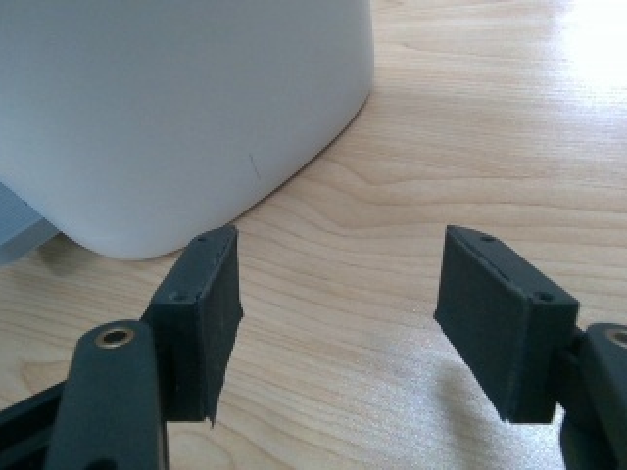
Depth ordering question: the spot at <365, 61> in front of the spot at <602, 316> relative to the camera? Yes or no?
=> no
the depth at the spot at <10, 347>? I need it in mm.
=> 172 mm
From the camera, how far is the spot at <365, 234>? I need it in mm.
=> 167 mm
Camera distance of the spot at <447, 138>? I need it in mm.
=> 188 mm
